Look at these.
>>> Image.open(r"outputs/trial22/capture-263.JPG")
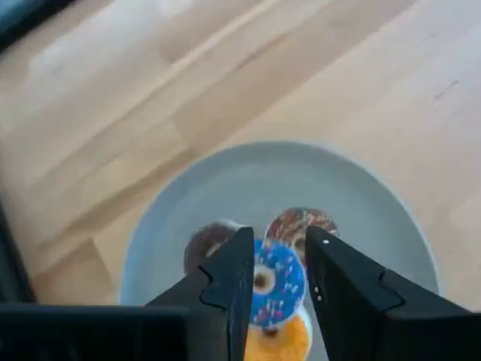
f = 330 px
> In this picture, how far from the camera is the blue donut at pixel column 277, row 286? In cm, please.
18.0
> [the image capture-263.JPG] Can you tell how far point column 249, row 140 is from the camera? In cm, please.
25.5
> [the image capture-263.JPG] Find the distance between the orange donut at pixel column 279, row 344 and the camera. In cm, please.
18.5
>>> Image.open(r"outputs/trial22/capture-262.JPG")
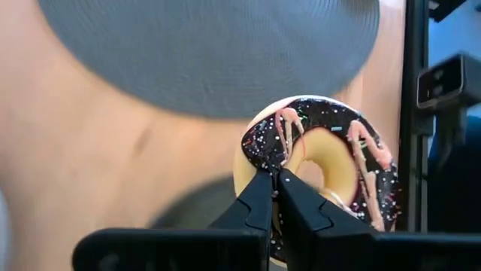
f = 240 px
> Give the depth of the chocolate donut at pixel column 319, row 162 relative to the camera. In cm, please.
12.6
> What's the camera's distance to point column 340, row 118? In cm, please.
12.4
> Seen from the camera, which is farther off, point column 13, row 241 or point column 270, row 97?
point column 270, row 97
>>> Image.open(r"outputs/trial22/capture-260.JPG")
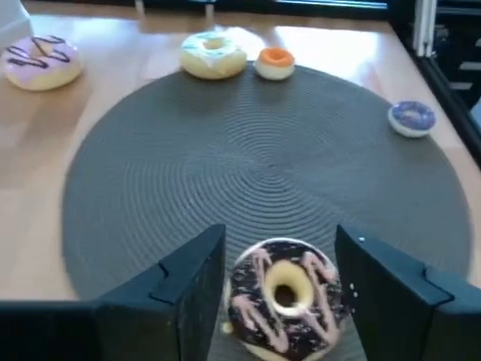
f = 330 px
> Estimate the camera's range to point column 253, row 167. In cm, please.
32.7
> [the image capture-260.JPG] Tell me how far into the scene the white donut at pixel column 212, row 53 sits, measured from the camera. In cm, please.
40.4
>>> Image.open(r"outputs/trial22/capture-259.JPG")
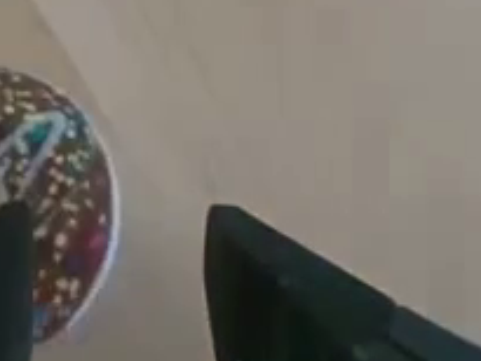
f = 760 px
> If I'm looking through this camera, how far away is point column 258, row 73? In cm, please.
14.6
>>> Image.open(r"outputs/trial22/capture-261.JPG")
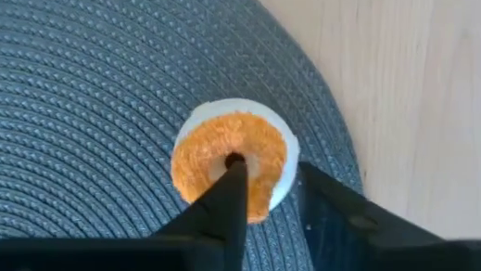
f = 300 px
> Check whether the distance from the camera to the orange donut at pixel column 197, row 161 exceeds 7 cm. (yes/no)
Yes
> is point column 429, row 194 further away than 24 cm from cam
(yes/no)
No
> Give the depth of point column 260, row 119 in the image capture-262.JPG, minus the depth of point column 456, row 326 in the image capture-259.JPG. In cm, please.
-2.9
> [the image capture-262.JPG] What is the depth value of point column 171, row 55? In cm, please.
23.2
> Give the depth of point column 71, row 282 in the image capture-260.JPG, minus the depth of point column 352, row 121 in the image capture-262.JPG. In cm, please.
11.8
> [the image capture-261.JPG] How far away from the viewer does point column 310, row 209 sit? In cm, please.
8.5
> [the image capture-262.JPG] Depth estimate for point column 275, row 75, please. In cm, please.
25.3
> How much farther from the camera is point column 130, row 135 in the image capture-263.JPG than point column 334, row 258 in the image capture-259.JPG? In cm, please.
12.9
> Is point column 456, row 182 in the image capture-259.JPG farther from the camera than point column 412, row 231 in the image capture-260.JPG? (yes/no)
No
